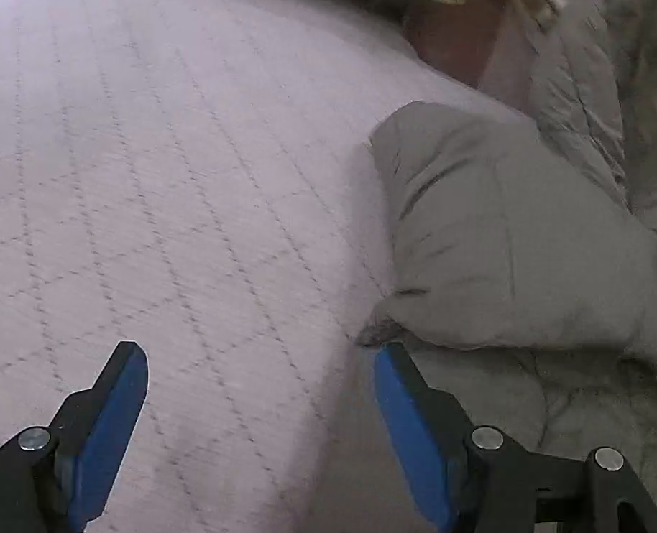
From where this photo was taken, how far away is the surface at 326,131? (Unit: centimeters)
approximately 31.9 centimeters
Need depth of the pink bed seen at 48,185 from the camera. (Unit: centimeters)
approximately 21.6 centimeters
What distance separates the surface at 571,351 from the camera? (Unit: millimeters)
approximately 203 millimeters
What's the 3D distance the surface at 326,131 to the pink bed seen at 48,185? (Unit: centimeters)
approximately 19.8 centimeters
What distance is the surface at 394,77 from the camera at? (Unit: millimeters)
approximately 416 millimeters
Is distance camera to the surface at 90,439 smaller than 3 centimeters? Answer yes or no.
no
